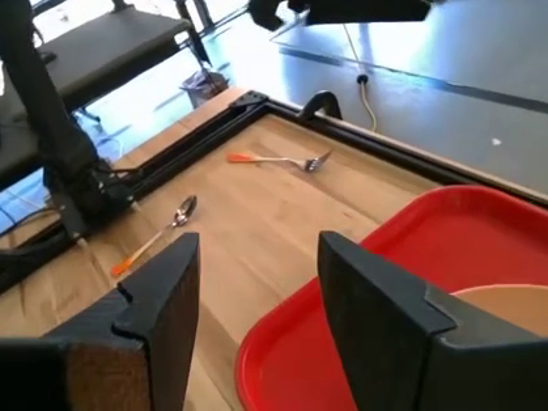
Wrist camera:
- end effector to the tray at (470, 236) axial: 31.5 centimeters
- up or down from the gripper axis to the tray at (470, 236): down
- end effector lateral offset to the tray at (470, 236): right: 25.9 centimeters
